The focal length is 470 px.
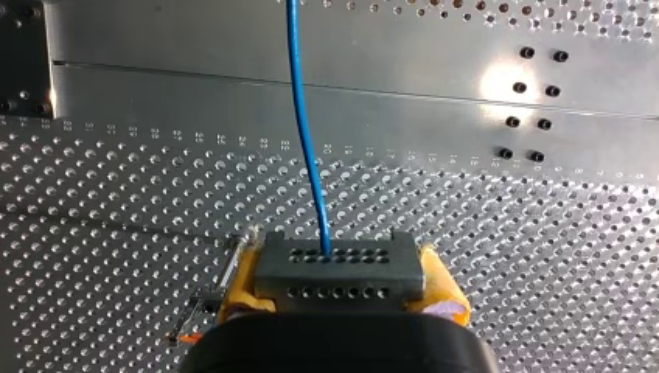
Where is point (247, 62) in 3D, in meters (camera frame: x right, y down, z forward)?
(-0.074, -0.121, 0.414)

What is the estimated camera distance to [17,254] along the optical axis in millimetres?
470

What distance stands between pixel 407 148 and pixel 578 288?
0.774 ft

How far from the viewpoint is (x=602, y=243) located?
0.471m

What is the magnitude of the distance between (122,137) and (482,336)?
41.7cm

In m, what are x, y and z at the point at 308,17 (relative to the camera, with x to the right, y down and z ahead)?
(-0.020, -0.156, 0.403)

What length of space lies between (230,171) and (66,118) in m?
0.154

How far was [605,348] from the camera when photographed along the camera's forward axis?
1.674ft

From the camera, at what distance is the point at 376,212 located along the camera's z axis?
45.9 cm

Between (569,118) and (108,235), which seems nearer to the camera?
(569,118)

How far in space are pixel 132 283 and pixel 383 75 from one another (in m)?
0.324

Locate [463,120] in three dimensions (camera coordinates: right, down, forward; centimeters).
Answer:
(12.2, -7.3, 43.1)

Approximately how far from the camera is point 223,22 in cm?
40.4

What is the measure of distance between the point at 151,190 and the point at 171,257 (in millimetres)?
71

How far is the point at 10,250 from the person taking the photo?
1.537 ft

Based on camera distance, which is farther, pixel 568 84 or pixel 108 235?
pixel 108 235

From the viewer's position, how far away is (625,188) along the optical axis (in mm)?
453

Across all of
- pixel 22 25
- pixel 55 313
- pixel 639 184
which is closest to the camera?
pixel 22 25

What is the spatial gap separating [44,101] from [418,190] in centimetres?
35.2

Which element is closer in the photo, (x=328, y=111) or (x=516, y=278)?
(x=328, y=111)

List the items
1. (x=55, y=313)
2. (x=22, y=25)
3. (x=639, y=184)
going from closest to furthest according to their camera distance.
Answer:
(x=22, y=25) < (x=639, y=184) < (x=55, y=313)

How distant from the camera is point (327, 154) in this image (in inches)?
17.33

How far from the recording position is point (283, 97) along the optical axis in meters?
0.424
